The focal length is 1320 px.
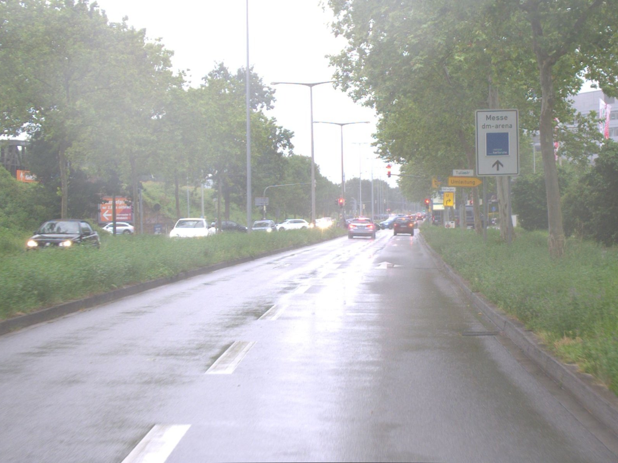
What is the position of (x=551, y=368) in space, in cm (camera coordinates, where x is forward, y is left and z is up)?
(1248, -229, -128)

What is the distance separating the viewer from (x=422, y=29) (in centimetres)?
3854

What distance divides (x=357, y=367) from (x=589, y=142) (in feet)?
150

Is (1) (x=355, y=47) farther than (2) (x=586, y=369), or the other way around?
(1) (x=355, y=47)

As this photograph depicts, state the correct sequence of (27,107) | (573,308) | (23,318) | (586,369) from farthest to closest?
(27,107) > (23,318) > (573,308) > (586,369)

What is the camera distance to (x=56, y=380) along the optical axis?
37.8 ft

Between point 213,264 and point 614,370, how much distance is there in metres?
22.8

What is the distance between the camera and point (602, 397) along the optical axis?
390 inches

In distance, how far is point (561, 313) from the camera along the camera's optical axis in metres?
13.1

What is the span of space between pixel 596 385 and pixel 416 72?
34.6 m

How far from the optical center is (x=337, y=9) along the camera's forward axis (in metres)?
39.8

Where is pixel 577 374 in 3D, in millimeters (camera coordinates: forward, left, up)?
(11238, -2282, -1211)

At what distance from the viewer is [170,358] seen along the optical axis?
13311 millimetres

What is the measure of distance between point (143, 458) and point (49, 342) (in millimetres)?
7042

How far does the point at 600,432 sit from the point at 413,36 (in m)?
28.9

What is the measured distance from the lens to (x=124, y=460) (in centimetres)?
798

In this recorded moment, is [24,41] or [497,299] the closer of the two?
[497,299]

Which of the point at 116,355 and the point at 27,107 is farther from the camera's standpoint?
the point at 27,107

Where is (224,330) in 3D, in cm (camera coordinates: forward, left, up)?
(1624, 103, -121)

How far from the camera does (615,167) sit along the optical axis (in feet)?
187

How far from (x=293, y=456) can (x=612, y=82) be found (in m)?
32.6

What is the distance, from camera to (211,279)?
90.5 ft

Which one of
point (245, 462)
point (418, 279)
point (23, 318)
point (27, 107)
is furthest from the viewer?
point (27, 107)
